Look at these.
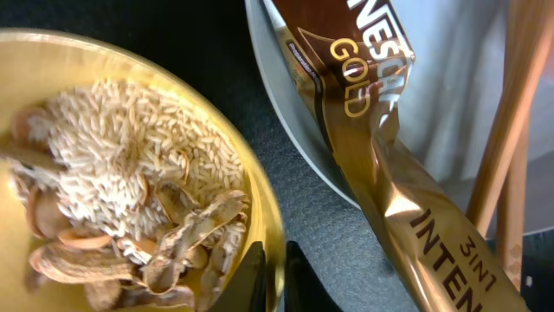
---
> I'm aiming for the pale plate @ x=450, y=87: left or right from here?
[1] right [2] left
1
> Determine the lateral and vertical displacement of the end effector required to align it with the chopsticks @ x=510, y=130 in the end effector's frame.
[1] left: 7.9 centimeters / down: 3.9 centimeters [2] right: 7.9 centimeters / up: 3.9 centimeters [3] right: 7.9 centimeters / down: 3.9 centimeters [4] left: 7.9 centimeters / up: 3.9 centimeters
2
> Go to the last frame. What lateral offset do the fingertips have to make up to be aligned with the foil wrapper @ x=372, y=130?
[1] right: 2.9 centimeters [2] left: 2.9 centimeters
1
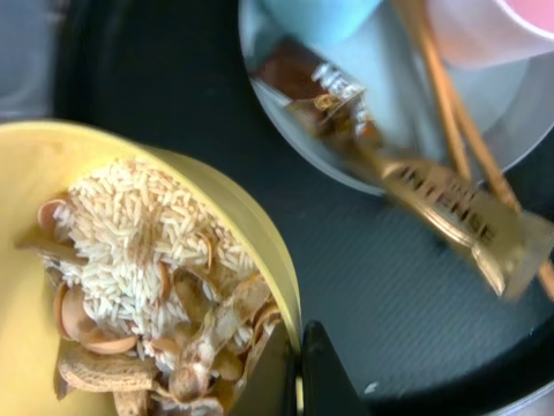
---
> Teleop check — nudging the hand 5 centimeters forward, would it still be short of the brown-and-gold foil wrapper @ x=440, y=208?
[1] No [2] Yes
2
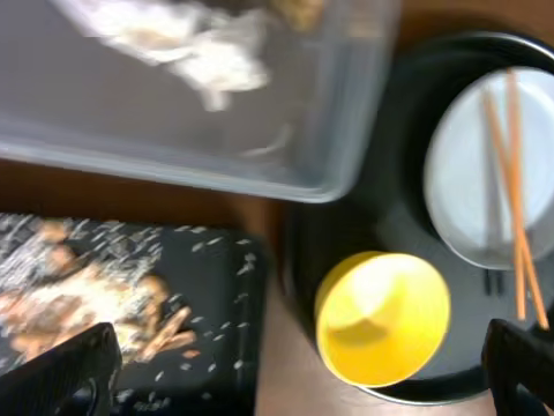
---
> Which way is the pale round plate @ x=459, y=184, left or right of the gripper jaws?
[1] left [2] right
2
